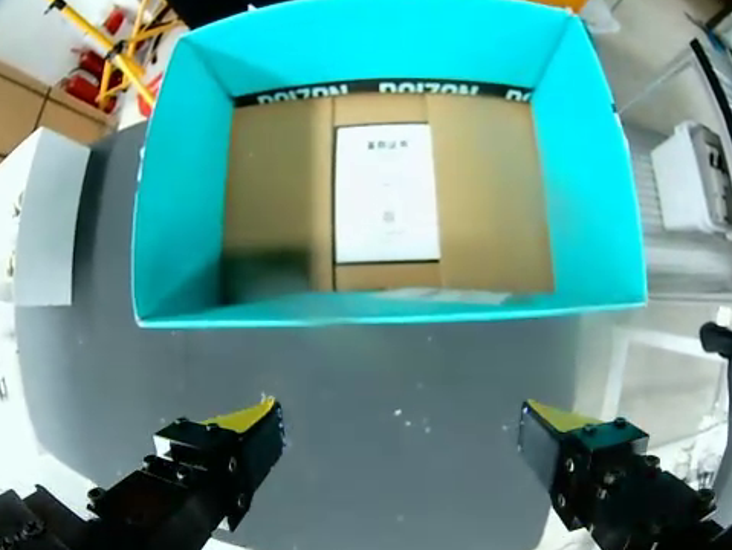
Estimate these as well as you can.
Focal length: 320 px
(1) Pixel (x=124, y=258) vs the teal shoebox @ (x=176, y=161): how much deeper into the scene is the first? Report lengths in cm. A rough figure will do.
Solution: Approximately 13 cm
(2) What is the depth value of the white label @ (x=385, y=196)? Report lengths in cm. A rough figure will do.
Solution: Approximately 35 cm
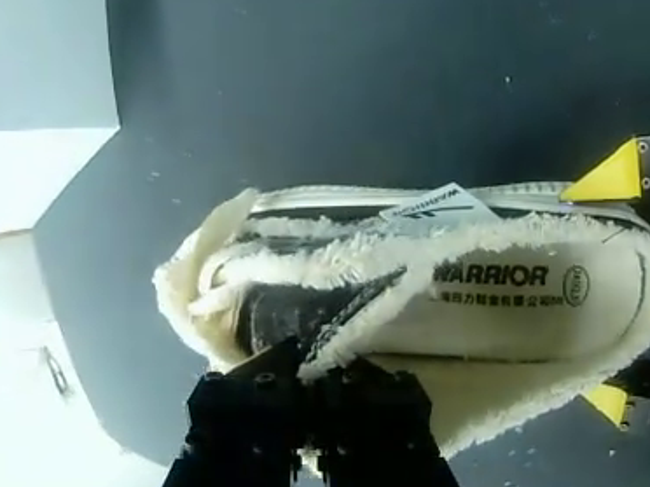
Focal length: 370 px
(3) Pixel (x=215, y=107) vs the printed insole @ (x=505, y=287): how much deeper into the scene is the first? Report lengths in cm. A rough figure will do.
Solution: Approximately 8 cm
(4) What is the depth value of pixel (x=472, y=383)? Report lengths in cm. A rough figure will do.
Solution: Approximately 14 cm
